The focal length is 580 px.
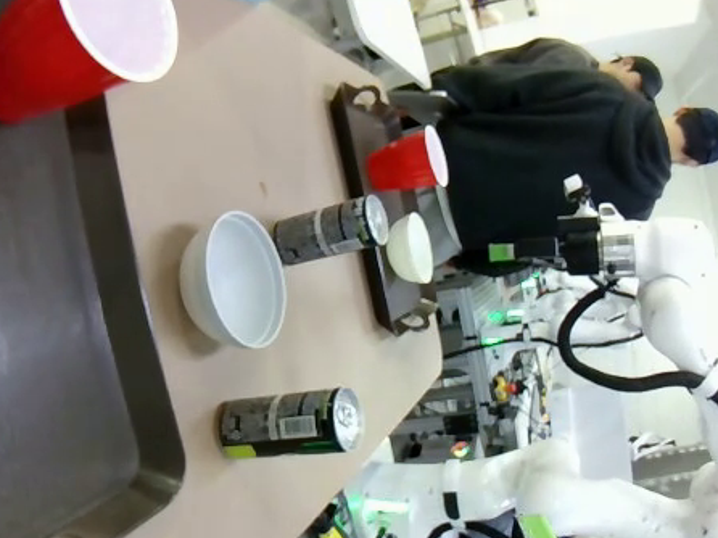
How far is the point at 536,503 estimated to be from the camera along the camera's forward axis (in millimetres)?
880

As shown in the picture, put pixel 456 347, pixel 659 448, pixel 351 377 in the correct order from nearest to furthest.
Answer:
pixel 351 377 < pixel 456 347 < pixel 659 448

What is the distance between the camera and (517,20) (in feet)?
13.851

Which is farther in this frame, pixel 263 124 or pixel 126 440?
pixel 263 124

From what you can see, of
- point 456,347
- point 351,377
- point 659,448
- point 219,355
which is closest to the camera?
point 219,355

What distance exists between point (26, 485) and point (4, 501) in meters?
0.019

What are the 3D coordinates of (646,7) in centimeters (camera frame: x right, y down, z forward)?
(219.3, -202.2, 378.6)

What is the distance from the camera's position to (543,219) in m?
1.190

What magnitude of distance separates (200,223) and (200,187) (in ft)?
0.114

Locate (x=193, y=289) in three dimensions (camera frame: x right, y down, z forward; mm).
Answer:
(-123, 14, 423)

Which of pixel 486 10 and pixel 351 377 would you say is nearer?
pixel 351 377

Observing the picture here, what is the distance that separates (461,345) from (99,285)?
245.4 centimetres

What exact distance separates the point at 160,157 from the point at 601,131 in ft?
3.157

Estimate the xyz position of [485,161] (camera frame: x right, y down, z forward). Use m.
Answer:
(0.266, -0.227, 1.198)

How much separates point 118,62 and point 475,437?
265.7 cm

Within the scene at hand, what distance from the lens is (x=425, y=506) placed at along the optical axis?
984 mm

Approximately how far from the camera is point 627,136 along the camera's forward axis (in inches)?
43.38

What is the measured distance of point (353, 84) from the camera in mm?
942

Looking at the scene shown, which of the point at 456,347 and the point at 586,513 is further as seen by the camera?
the point at 456,347

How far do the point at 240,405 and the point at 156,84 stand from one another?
28.8 cm

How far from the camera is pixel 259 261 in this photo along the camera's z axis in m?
0.511

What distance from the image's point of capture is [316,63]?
817mm

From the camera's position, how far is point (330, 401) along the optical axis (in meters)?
0.429
